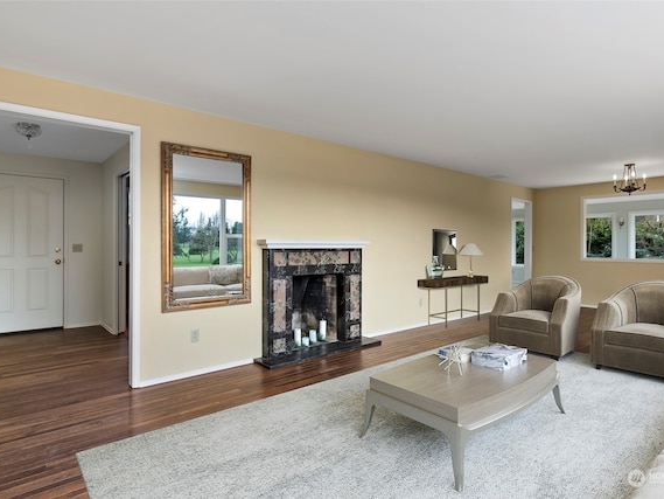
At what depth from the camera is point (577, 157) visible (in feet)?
17.7

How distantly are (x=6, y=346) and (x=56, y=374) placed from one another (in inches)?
64.5

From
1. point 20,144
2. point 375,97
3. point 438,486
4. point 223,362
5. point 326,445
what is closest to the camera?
point 438,486

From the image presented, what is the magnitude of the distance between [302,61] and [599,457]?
3.00 metres

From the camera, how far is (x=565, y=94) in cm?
320

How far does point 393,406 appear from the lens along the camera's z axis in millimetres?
2323

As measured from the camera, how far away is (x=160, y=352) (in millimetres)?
3564

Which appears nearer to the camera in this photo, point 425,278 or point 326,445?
point 326,445

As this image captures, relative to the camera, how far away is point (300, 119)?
394 cm

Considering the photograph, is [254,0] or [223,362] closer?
[254,0]

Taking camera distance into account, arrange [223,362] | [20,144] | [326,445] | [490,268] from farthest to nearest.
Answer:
[490,268], [20,144], [223,362], [326,445]

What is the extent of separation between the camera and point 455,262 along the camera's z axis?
21.7 feet

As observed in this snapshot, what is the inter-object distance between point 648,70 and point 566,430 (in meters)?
2.53

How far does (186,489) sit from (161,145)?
8.97 feet

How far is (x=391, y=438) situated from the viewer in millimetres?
2453

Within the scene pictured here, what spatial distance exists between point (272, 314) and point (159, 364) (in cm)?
113

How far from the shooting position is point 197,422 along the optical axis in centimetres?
273

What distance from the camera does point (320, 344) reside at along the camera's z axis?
4645 mm

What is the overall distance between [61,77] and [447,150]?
4.11 metres

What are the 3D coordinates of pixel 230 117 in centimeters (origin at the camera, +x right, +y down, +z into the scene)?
(-98, -128, 391)

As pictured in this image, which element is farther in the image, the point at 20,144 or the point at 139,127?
the point at 20,144

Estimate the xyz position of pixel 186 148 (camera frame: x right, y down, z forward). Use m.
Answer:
(-1.33, -0.92, 3.69)

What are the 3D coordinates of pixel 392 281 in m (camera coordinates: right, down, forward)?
(0.85, 0.44, 5.56)
